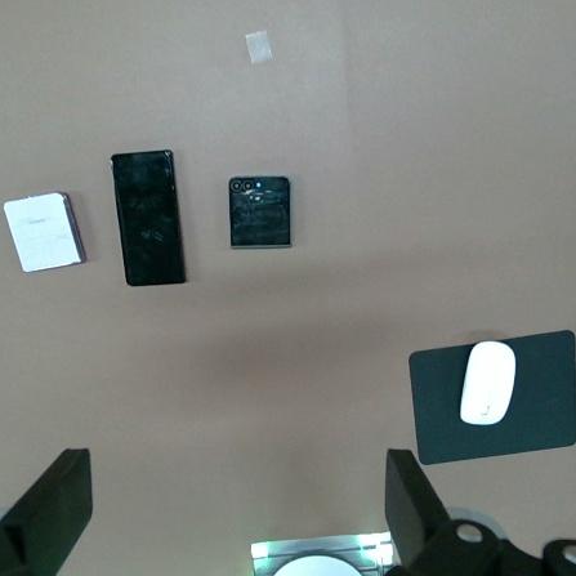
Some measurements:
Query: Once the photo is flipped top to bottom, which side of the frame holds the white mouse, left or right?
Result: Right
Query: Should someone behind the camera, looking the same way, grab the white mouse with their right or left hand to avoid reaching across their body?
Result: Right
